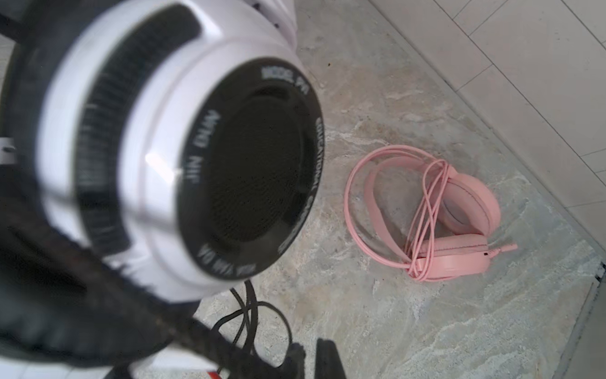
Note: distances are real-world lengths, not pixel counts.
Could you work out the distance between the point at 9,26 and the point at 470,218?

482 mm

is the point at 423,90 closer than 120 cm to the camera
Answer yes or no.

yes

